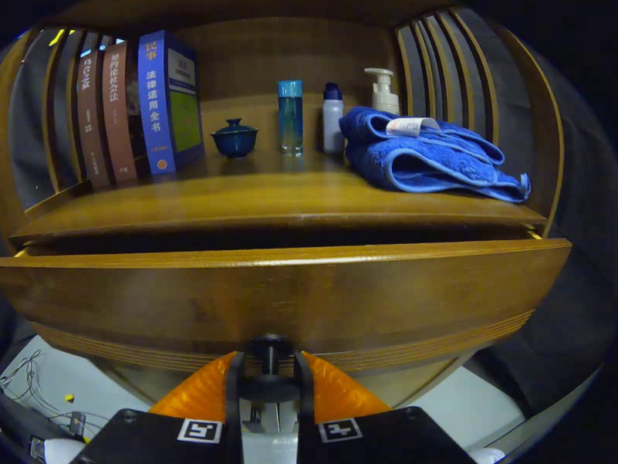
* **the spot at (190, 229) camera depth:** 14.2 centimetres
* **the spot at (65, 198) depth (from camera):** 21.9 centimetres
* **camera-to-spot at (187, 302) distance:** 11.3 centimetres
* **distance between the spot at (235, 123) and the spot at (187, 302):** 33.1 centimetres
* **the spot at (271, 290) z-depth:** 11.5 centimetres
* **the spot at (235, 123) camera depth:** 34.3 centimetres
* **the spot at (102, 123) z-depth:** 23.8 centimetres
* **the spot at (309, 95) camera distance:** 42.4 centimetres
